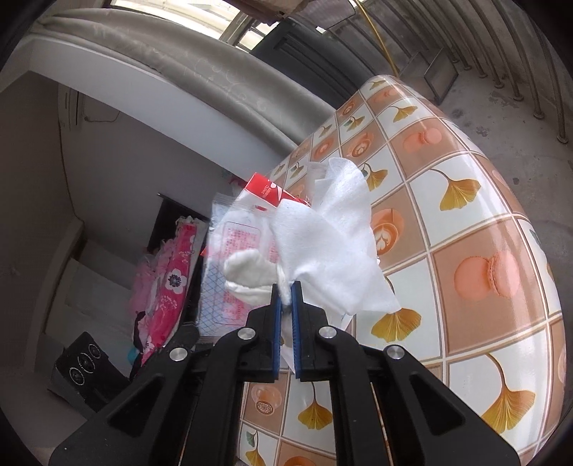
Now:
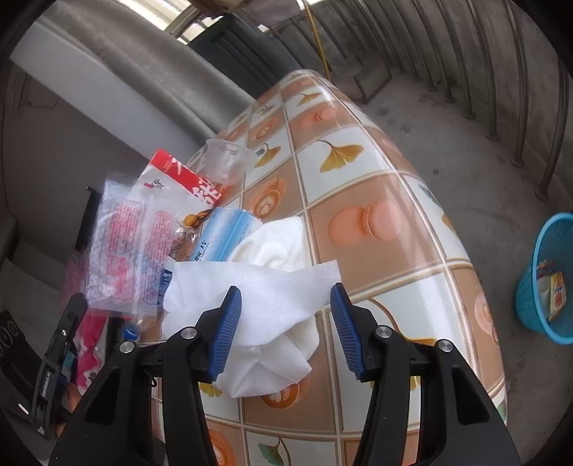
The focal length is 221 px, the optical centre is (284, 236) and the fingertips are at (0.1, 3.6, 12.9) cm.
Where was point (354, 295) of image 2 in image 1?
[476, 349]
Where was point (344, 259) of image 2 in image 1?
[469, 314]
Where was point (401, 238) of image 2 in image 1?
[519, 294]
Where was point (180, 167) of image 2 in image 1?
[280, 192]
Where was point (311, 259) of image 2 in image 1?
[437, 310]
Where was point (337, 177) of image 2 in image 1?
[459, 218]
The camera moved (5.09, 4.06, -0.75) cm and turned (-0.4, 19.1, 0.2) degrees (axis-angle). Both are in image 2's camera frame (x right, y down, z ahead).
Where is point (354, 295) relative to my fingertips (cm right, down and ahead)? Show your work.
Match in image 1: (476, 349)
Lens distortion: too large to triangulate
Estimated depth ≈ 14.9 cm
Right of the camera ≈ 5.0 cm
Down from the camera ≈ 4.2 cm
From the fingertips = (right, down, depth) − fingertips = (5.0, 4.2, 14.9) − (0.1, 3.6, 12.9) = (4.9, 0.6, 2.0) cm
Between the fingers? no
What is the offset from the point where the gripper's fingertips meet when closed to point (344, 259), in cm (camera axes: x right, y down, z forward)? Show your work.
Match in image 1: (469, 314)
Lens distortion: too large to triangulate
Estimated depth ≈ 16.7 cm
Right of the camera ≈ 4.7 cm
Down from the camera ≈ 1.8 cm
From the fingertips = (right, down, depth) − fingertips = (4.7, 1.8, 16.7) − (0.1, 3.6, 12.9) = (4.6, -1.8, 3.8) cm
Between the fingers? no
